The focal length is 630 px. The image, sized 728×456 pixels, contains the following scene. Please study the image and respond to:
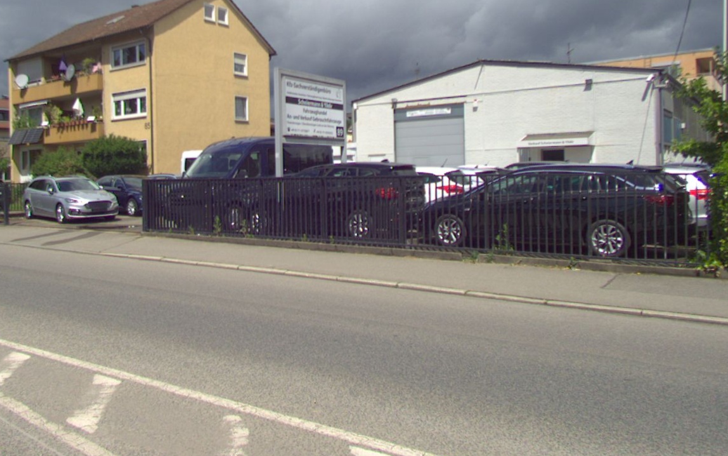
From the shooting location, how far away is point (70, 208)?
1856 cm

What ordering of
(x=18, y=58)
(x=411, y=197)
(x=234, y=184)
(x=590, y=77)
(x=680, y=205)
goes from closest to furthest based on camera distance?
(x=680, y=205) < (x=411, y=197) < (x=234, y=184) < (x=590, y=77) < (x=18, y=58)

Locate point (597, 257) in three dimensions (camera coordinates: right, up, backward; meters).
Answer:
(3.39, -0.39, -9.98)

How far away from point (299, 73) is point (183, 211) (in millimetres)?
4161

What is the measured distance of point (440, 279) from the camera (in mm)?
9422

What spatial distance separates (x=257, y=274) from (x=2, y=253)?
6629 mm

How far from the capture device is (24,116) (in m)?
39.4

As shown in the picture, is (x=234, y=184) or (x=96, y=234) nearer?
(x=234, y=184)

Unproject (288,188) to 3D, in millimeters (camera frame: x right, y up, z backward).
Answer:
(-1692, 838, -13848)

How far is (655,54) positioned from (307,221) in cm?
4796

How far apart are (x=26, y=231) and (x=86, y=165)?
1448cm

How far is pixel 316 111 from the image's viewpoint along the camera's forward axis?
47.7 feet

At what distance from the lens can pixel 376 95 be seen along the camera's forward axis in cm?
3502

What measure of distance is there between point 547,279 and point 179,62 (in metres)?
28.8

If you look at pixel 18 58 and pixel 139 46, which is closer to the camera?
pixel 139 46

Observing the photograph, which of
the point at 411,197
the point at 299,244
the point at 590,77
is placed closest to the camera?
the point at 411,197

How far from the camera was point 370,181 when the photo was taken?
11878 mm

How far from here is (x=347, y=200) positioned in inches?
476

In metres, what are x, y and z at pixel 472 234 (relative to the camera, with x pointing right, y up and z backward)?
(1.89, -0.09, -11.80)

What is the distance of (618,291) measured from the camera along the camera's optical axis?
850cm

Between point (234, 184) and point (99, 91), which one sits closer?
point (234, 184)

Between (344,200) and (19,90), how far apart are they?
35115mm

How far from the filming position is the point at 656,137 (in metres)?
28.5
